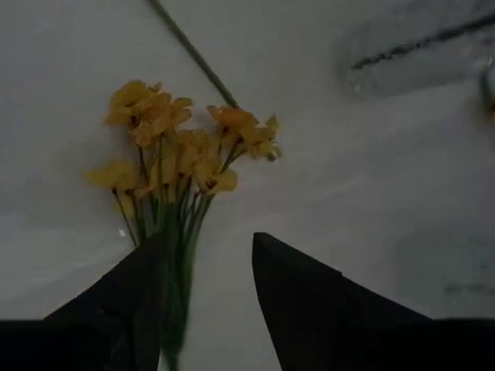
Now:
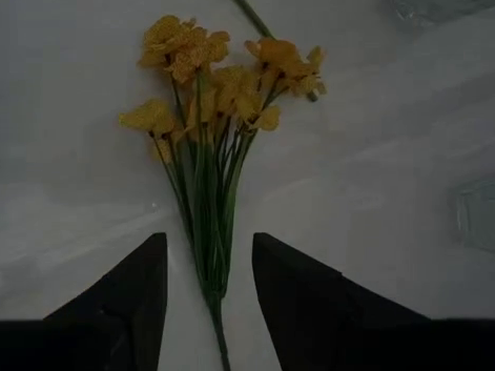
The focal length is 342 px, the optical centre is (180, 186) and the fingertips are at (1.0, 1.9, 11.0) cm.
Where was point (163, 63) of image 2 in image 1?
[129, 123]
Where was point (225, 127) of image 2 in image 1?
[186, 186]
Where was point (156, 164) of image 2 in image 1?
[118, 216]
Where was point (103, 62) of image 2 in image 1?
[70, 119]
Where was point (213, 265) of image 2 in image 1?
[172, 321]
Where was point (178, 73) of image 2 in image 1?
[140, 138]
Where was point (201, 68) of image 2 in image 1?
[164, 134]
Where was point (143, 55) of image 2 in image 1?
[109, 116]
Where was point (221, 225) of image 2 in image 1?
[180, 280]
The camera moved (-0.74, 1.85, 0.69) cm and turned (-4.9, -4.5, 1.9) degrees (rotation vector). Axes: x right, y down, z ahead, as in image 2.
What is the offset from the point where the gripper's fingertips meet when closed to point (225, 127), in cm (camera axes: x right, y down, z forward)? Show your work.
Same point in image 1: (186, 186)
Lens distortion: small
Corrected for the turn = (186, 186) rotated by (4.9, 4.5, -1.9) degrees = (213, 156)
Shift in y = 156 - 127 = 29 px
Pixels from centre = 156 - 186 = -30 px
Depth = (focal length × move down - pixels from centre × move ahead) / shift = (342 × 1.85 - (-30) × 0.69) / 29 = (632.7 - (-20.7)) / 29 = 653.4 / 29 = 22.5 cm
Right of the camera = (x - centre x) × depth / focal length = (225 - 180) × 22.5 / 342 = 3.0 cm
Down from the camera = (y - centre y) × depth / focal length = (127 - 186) × 22.5 / 342 = -3.9 cm
From the fingertips = (right, down, depth) - fingertips = (3.0, -3.9, 22.5) - (1.0, 1.9, 11.0) = (2.0, -5.8, 11.5) cm
Between the fingers? no
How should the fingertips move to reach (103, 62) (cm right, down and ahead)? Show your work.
Same point in image 1: (70, 119)
Lens distortion: small
Corrected for the turn = (70, 119) rotated by (4.9, 4.5, -1.9) degrees = (94, 93)
Shift in y = 93 - 62 = 31 px
Pixels from centre = 93 - 186 = -93 px
Depth = (focal length × move down - pixels from centre × move ahead) / shift = (342 × 1.85 - (-93) × 0.69) / 31 = (632.7 - (-64.17)) / 31 = 696.87 / 31 = 22.5 cm
Right of the camera = (x - centre x) × depth / focal length = (103 - 180) × 22.5 / 342 = -5.1 cm
Down from the camera = (y - centre y) × depth / focal length = (62 - 186) × 22.5 / 342 = -8.2 cm
From the fingertips = (right, down, depth) - fingertips = (-5.1, -8.2, 22.5) - (1.0, 1.9, 11.0) = (-6.1, -10.1, 11.5) cm
Between the fingers? no
